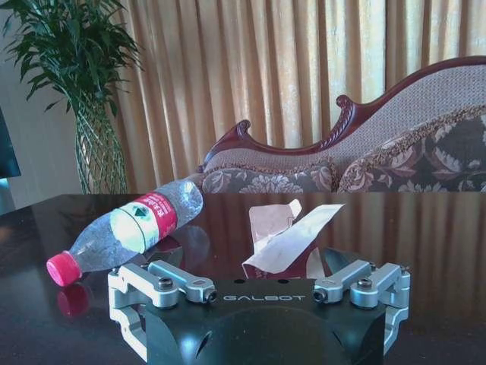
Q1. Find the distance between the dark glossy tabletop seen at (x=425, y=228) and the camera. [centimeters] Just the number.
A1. 34.5

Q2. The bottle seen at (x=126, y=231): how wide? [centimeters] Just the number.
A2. 6.1

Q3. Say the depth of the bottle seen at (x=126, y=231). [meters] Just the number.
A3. 0.344

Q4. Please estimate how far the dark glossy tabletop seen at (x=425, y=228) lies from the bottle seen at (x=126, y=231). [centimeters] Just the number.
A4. 34.9

